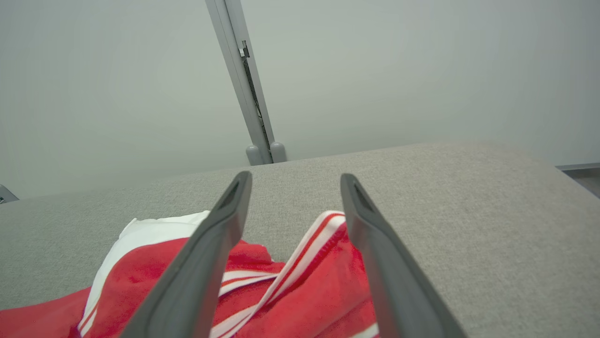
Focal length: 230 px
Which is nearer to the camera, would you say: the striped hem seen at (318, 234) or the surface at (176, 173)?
the striped hem seen at (318, 234)
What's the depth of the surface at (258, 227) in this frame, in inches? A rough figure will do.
about 10 inches
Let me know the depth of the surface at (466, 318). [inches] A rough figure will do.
about 6 inches
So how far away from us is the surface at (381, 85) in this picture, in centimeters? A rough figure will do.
about 53 centimeters
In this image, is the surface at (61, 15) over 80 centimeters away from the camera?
no
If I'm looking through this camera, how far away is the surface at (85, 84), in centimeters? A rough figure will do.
about 54 centimeters
